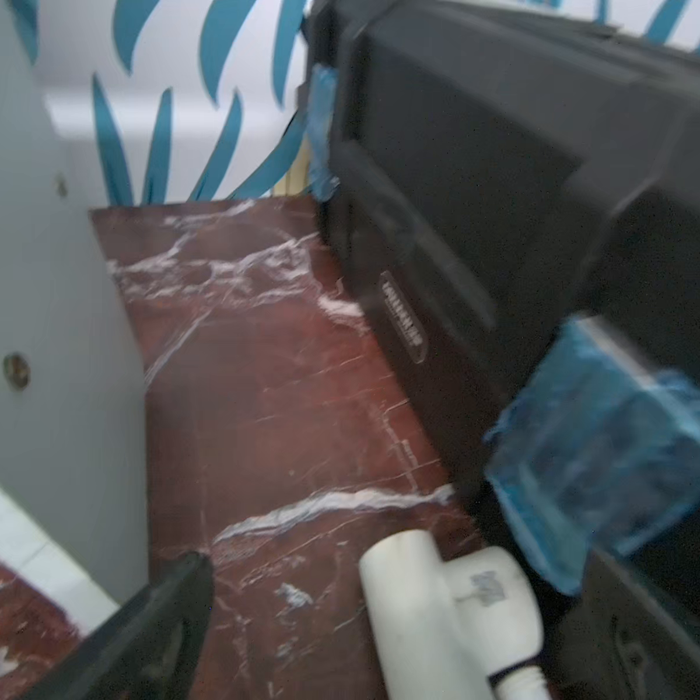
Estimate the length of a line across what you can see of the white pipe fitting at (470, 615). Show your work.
Physical size: about 6.4 cm
Opposite edges: (372, 627), (539, 608)
Size in the image = sqrt((539 - 372)^2 + (627 - 608)^2) = 168 px
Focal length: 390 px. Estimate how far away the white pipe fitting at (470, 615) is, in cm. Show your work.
Distance = focal length * physical size / size in the image = 390 * 6.4 / 168 = 14.9 cm
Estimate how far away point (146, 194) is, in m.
0.403
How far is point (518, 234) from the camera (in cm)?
12.4
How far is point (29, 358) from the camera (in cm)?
10.6
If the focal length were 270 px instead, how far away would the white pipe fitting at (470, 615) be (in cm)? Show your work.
Distance = focal length * physical size / size in the image = 270 * 6.4 / 168 = 10.3 cm
